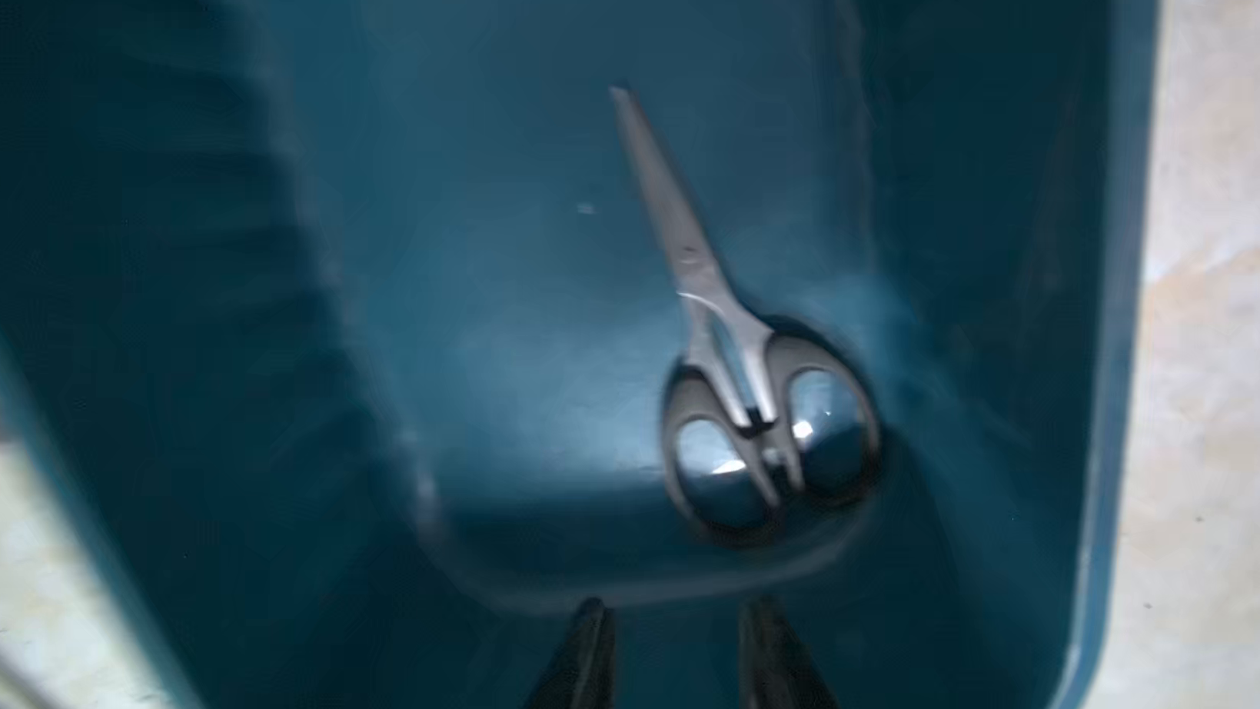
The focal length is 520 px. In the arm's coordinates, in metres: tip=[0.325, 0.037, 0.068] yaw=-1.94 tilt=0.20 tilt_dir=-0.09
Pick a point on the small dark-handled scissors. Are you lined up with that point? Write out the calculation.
Small dark-handled scissors: pixel (703, 394)
Spot straight below the gripper: (663, 467)
Offset right in the picture ≈ 0.011 m
Offset up in the picture ≈ 0.021 m
Picture right, in the arm's axes = (cos(yaw), sin(yaw)) = (cos(-1.94), sin(-1.94)) = (-0.361, -0.933)
Picture up, in the arm's axes = (-sin(yaw), cos(yaw)) = (0.933, -0.361)
Move = offset right × picture right + offset up × picture up = 0.011 × (-0.361, -0.933) + 0.021 × (0.933, -0.361) = (0.016, -0.018) m
Goal = tip + move = (0.325, 0.037) + (0.016, -0.018) = (0.341, 0.019) m
Distance to move = √(0.016² + (-0.018)²) = 0.024 m
Lined up (within 0.02 m)? 0.024 ≥ 0.02, so no
